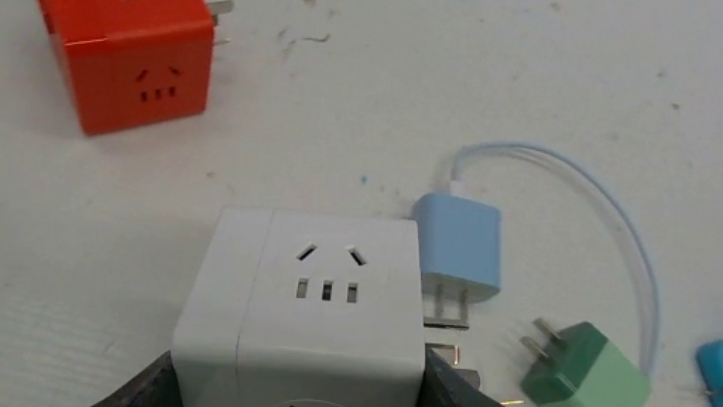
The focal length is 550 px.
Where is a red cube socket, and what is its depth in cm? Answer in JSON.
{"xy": [129, 19], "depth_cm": 21.0}
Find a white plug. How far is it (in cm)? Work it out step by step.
Location: (298, 348)
Opposite edges: (174, 337), (422, 356)
Span in the image = sqrt((422 - 174)^2 + (356 - 337)^2) = 249 px
Real span ≈ 5.6 cm
Distance from the camera = focal length * real span / span in the image = 550 * 5.6 / 249 = 12.4 cm
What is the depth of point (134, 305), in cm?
23.0
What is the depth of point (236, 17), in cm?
29.9
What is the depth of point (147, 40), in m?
0.213
